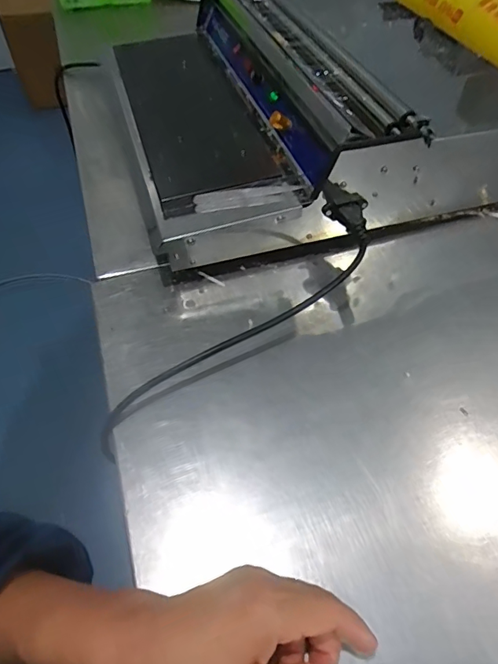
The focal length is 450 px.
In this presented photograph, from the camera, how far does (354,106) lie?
1.464 ft

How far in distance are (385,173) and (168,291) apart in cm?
24.8

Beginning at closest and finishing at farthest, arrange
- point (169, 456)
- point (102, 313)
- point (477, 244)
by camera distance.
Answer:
point (169, 456), point (102, 313), point (477, 244)

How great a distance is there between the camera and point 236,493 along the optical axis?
0.349m

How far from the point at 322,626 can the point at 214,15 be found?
0.804 metres

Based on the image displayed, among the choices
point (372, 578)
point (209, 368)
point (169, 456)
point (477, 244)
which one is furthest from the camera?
point (477, 244)

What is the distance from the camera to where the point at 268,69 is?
54.3 cm

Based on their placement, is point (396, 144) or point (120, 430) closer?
point (120, 430)

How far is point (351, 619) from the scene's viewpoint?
26.2 centimetres

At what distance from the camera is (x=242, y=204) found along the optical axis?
45.3cm

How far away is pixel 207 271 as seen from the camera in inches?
18.30

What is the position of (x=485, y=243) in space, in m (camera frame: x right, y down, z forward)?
(0.268, -0.102, 0.507)

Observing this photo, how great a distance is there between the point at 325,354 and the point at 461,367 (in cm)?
12.1

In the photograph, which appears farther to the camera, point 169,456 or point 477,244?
point 477,244

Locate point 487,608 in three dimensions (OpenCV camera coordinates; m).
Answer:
(0.157, 0.182, 0.301)

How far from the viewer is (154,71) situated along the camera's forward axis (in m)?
0.649

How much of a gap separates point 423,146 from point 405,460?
11.54 inches

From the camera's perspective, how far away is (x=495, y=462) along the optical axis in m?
0.352

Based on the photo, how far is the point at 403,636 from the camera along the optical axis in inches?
11.81

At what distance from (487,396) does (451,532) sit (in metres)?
0.122

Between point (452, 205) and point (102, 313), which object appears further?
point (452, 205)

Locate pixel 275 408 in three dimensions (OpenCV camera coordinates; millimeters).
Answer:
(22, 64, 380)

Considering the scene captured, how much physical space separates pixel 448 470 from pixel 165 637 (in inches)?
9.12
